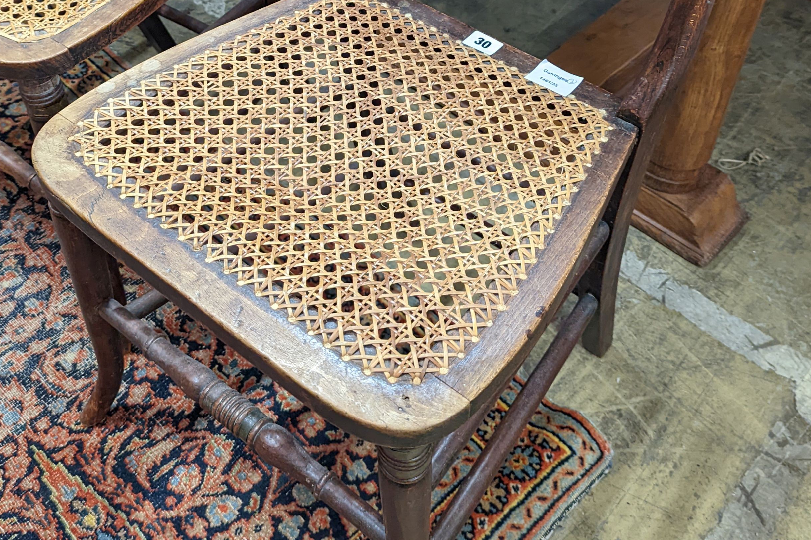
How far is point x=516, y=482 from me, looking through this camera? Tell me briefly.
Approximately 1.143 m.
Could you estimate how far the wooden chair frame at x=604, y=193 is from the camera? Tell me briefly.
The depth is 0.888 m.
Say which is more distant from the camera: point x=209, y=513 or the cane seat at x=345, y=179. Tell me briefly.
I'd go with point x=209, y=513.
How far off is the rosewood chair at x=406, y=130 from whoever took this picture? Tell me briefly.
It's about 0.929 m away.
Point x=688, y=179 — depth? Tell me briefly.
1.349 m from the camera.
